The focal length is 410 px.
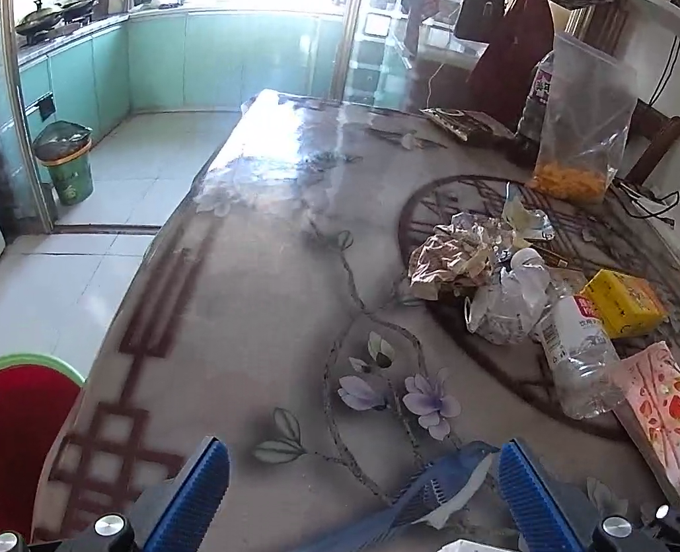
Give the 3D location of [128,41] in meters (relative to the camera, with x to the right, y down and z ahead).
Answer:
(-1.401, -1.611, 2.110)

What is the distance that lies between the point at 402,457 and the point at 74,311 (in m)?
1.363

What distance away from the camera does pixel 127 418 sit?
23.3 cm

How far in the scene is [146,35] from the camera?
210.4cm

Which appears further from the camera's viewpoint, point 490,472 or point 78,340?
point 78,340

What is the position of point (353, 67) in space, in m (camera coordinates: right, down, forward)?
(0.030, -0.639, 1.118)

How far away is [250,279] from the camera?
1.124ft

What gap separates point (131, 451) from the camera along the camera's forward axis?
21.7 cm

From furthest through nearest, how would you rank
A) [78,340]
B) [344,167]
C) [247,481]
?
[78,340] > [344,167] > [247,481]

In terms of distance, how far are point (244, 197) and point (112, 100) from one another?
2.465 meters

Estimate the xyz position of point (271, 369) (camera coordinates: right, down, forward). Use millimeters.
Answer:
(-49, 65, 278)

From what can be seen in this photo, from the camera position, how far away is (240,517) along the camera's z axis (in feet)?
0.652

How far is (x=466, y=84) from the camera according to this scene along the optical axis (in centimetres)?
105.7

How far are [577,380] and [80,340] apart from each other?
52.76 inches

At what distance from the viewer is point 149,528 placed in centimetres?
6.6

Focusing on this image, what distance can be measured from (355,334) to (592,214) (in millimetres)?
486

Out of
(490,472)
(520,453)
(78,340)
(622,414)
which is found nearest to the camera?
(520,453)

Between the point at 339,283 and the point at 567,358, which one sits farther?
the point at 339,283

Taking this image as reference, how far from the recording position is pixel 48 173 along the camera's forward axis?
151.8cm

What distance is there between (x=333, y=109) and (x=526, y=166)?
34.6 cm

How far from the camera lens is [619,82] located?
488 mm

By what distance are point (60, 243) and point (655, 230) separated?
1967 millimetres

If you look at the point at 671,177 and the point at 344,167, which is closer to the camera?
the point at 344,167
